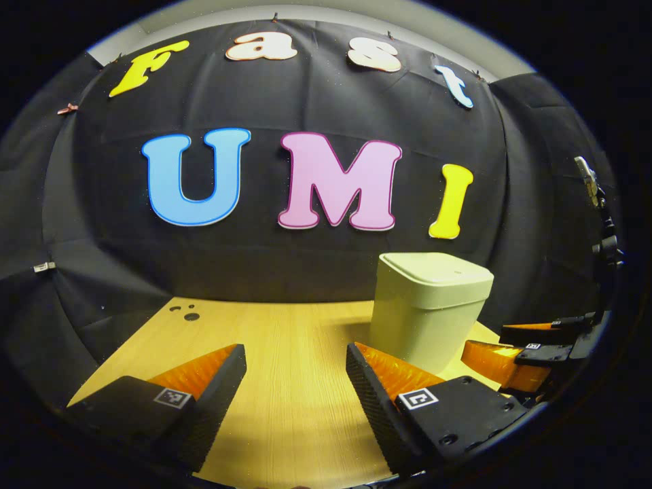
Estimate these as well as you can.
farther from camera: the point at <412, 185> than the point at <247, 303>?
No.

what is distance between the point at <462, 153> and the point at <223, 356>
It's about 83.3 centimeters.

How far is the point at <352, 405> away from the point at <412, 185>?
It's about 66.0 centimeters.

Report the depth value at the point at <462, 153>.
The camera is 57.3 centimeters from the point at <462, 153>.

